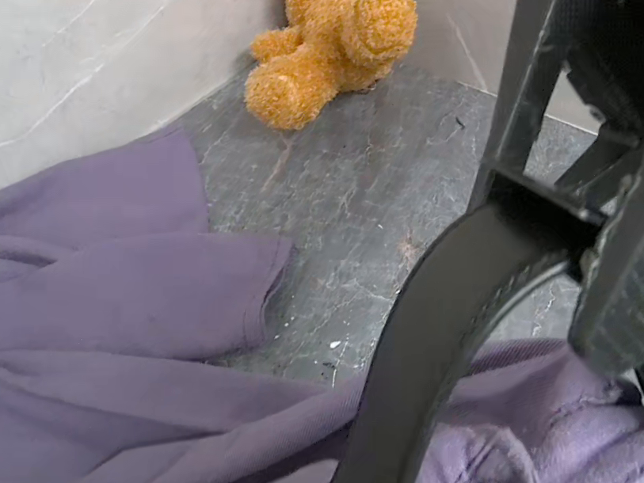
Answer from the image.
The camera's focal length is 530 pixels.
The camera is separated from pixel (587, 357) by 92 millimeters.
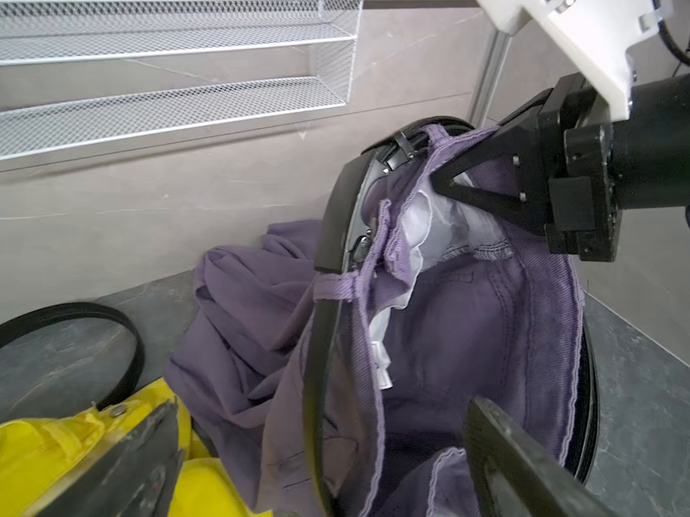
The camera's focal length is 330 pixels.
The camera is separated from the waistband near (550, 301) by 222 millimeters.
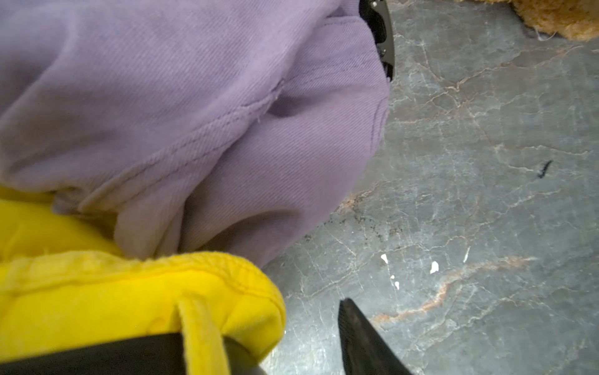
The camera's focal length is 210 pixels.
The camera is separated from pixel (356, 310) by 83 millimeters.
